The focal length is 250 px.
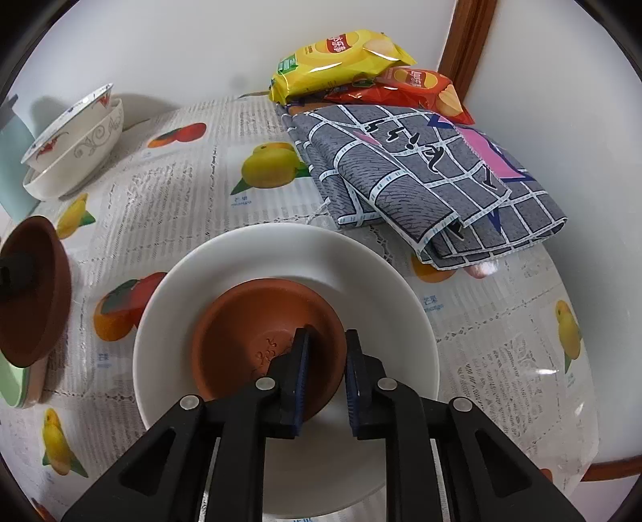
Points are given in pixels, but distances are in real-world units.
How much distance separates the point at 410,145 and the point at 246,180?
0.15 metres

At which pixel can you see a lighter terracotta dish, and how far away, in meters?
(257, 341), 0.117 meters

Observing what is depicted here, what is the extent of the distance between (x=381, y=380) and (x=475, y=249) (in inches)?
5.47

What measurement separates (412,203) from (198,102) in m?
0.41

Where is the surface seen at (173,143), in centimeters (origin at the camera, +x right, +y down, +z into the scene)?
(-19.0, -16.3, 23.3)

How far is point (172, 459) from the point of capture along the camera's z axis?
41 millimetres

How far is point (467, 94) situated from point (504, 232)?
15.97 inches

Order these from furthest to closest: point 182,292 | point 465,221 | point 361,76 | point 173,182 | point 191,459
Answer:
point 361,76 > point 173,182 > point 465,221 > point 182,292 > point 191,459

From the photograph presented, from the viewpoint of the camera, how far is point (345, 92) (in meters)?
0.27

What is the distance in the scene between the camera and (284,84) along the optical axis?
0.24m

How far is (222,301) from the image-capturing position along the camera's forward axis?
0.11 meters

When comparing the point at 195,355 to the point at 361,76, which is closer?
the point at 195,355

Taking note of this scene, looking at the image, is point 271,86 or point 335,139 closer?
point 335,139

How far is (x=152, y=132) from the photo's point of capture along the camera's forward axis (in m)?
0.25

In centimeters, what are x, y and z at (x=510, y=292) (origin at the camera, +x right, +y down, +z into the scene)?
(16.2, 1.6, 17.3)

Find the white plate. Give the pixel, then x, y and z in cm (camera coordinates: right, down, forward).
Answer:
(281, 261), at (-2.1, -0.6, 11.6)

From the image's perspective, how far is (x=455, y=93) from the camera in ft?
0.78

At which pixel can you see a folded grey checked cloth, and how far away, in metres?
(421, 169), 0.188 metres

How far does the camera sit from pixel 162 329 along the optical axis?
0.285 feet

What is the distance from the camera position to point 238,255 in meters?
0.11
